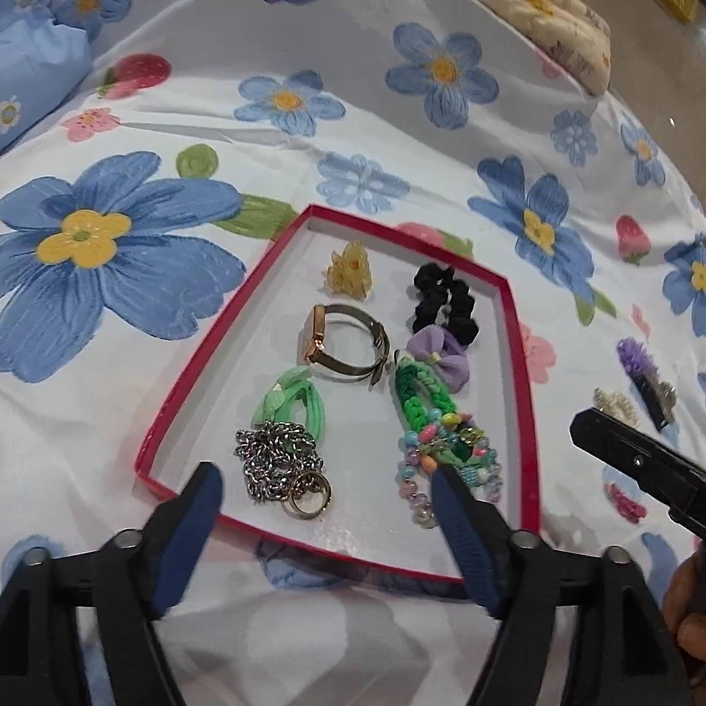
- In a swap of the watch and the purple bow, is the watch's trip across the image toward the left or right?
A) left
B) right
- B
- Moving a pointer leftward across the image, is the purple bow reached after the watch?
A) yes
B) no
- B
